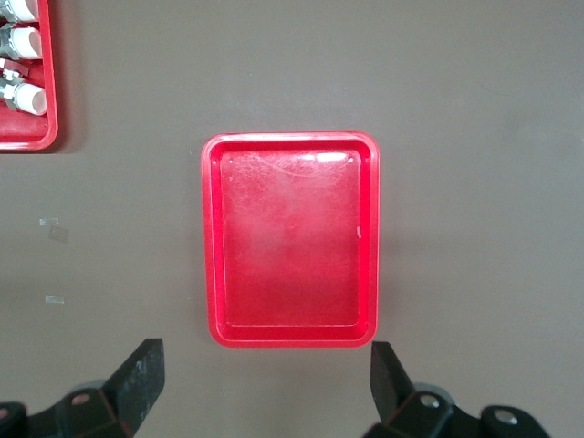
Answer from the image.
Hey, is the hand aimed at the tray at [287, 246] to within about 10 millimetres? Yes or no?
No
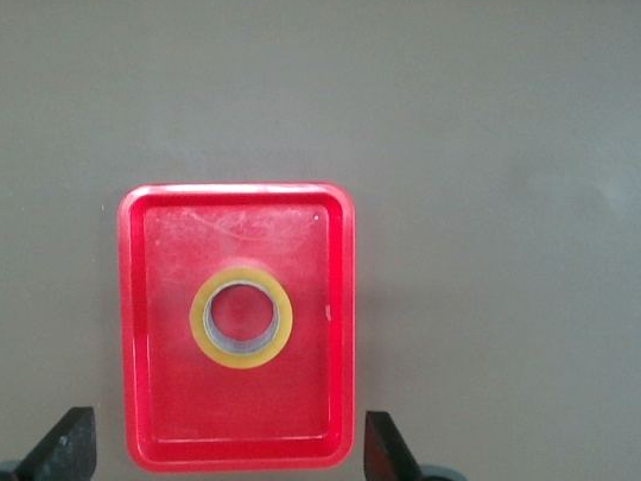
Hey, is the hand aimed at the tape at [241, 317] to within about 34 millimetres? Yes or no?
No
